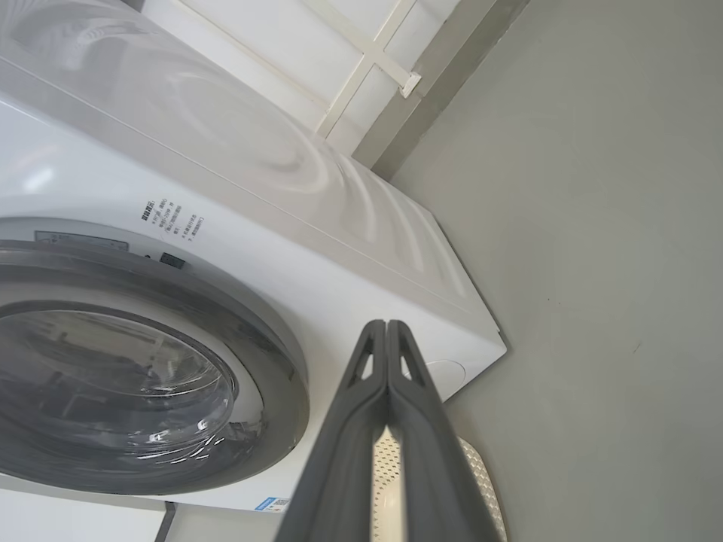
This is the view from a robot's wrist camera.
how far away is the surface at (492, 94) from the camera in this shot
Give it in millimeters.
856 mm
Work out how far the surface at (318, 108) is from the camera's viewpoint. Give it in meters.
1.064 m
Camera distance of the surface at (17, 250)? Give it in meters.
0.283 m
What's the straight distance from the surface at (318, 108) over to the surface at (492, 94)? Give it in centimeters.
48.7 cm
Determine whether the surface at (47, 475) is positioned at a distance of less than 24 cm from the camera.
no
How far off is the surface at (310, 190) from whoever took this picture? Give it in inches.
18.3 in
